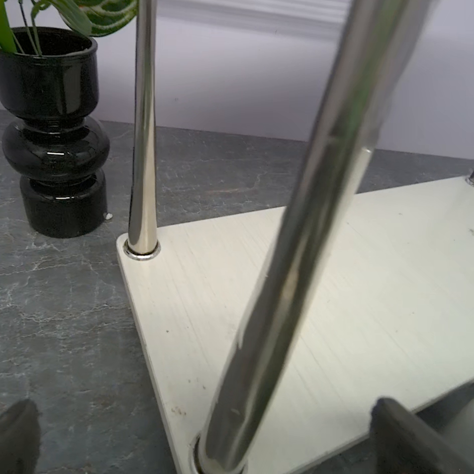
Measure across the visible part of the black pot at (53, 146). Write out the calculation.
Actual size ≈ 9.4 cm
Edge pixels: (2, 141), (100, 125)
Apparent size = √((100 - 2)² + (141 - 125)²) = 99 px
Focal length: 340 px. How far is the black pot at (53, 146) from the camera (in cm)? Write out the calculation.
Distance = focal length × actual size / apparent size = 340 × 9.4 / 99 = 32.3 cm
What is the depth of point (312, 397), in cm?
20.7
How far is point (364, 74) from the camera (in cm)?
6.1
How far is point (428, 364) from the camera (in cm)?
23.3
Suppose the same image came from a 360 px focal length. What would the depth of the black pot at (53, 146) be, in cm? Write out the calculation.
Distance = focal length × actual size / apparent size = 360 × 9.4 / 99 = 34.2 cm
